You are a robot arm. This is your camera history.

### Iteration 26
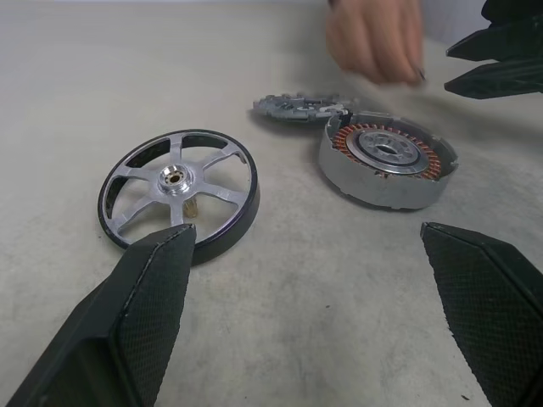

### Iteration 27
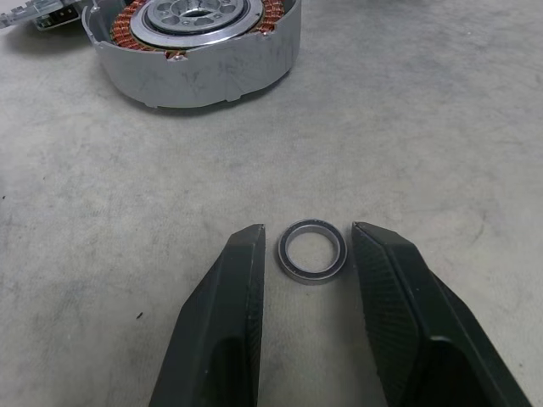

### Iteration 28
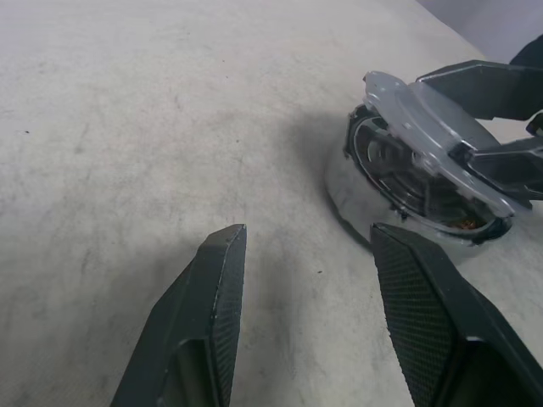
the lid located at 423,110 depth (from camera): 13.9 cm
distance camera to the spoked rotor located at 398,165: 14.0 cm
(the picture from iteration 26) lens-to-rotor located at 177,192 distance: 16.7 cm
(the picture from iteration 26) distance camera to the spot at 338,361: 13.8 cm
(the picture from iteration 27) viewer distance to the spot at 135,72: 12.6 cm
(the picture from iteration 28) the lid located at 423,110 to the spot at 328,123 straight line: 7.1 cm
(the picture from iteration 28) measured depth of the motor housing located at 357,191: 14.3 cm
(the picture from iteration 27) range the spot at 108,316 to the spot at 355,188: 8.6 cm
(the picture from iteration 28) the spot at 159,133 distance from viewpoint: 14.2 cm
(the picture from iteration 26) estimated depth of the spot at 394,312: 15.8 cm
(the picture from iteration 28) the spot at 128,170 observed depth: 12.4 cm
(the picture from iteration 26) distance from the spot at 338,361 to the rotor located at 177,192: 10.6 cm
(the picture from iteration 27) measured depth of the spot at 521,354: 8.3 cm
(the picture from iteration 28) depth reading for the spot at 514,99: 16.5 cm
